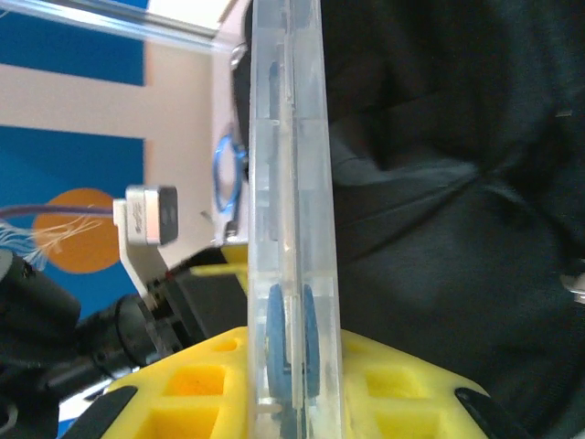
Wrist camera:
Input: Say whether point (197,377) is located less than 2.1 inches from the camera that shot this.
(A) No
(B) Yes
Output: A
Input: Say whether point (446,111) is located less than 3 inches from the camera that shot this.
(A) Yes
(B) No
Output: B
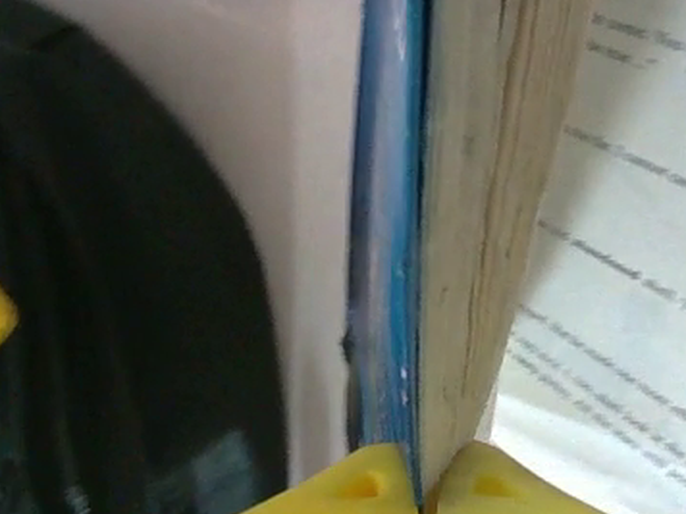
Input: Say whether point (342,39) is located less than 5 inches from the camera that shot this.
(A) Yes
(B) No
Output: B
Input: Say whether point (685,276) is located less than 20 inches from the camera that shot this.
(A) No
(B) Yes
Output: B
